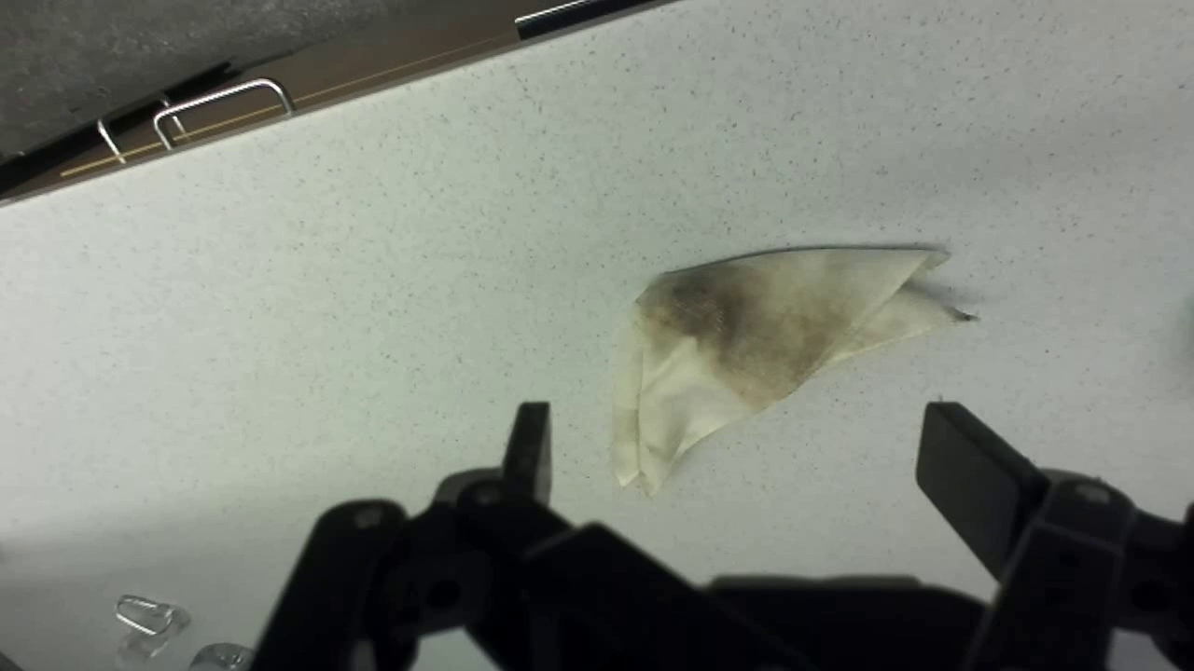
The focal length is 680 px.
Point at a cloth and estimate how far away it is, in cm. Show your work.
Pixel: (748, 320)
Edge pixels: (615, 407), (900, 249)
Size in pixels = sqrt((900 - 615)^2 + (407 - 249)^2) = 326 px
True size: about 21.0 cm
Distance from the camera = focal length * true size / size in pixels = 680 * 21.0 / 326 = 43.8 cm
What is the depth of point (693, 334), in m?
0.403
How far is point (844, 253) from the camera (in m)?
0.405
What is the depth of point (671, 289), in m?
0.404
